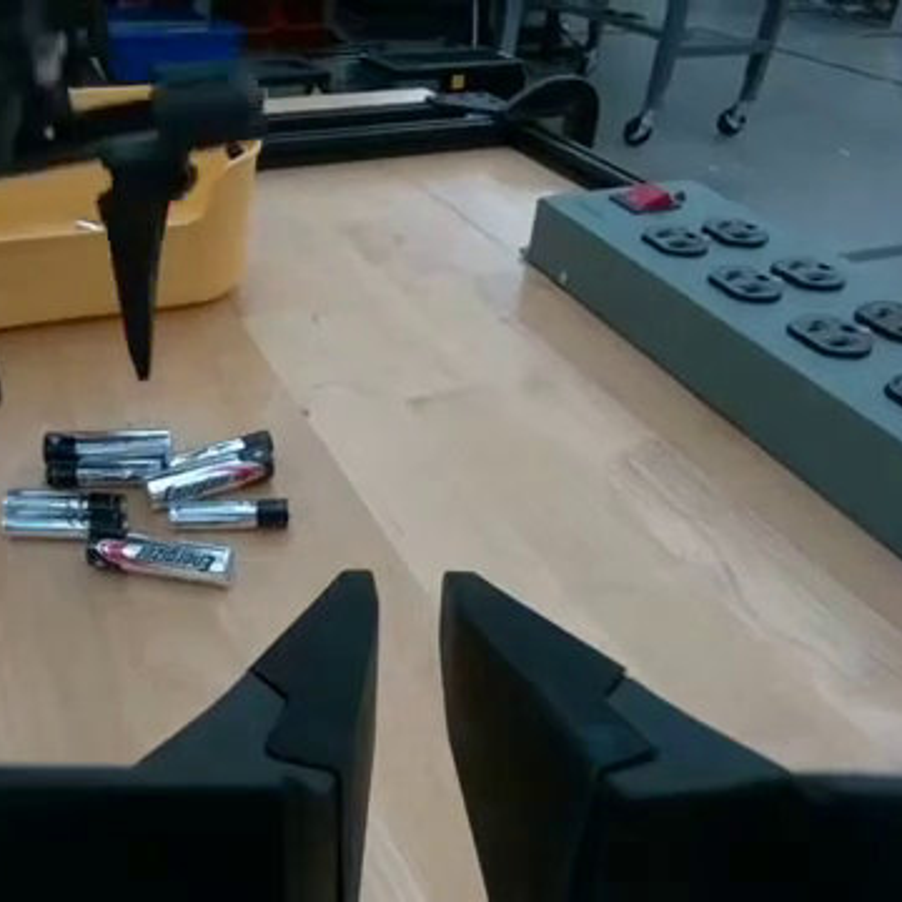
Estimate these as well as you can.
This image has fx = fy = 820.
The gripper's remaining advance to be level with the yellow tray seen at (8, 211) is 40 cm.
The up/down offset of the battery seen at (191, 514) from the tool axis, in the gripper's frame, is 7 cm down.
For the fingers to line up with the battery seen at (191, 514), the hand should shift 6 cm to the left.
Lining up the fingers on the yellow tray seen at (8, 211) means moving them 20 cm to the left and 2 cm up.
